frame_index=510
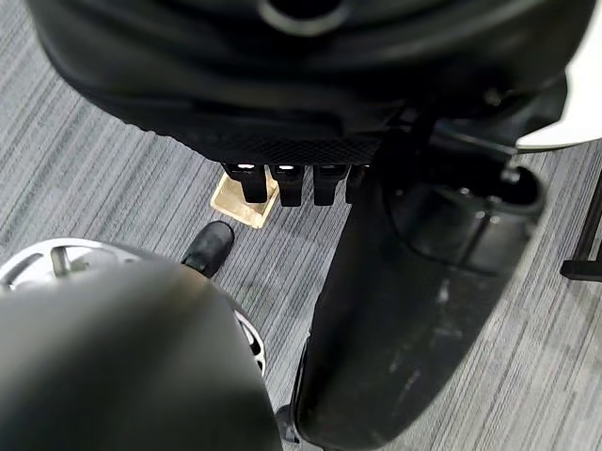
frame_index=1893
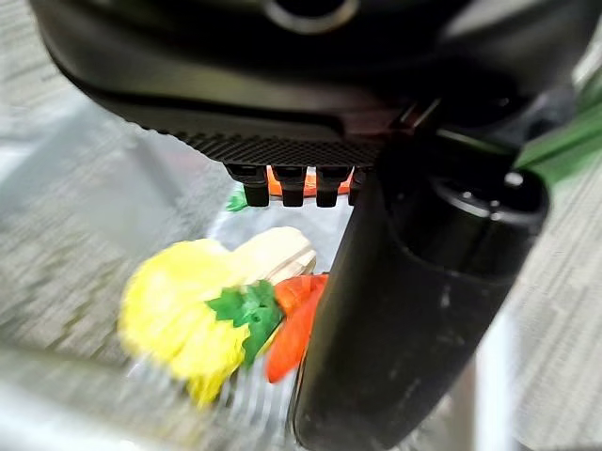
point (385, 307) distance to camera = 6.3 cm
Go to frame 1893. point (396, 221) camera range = 5.4 cm
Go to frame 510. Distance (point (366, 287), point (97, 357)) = 7.0 cm
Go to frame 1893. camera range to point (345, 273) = 7.1 cm
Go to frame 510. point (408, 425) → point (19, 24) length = 87.9 cm
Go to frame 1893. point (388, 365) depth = 7.2 cm
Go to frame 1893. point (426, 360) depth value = 6.7 cm
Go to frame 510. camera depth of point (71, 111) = 53.7 cm
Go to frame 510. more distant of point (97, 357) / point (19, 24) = point (19, 24)
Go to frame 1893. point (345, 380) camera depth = 8.2 cm
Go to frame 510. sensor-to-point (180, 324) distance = 8.4 cm
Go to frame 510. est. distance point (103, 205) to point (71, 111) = 18.9 cm
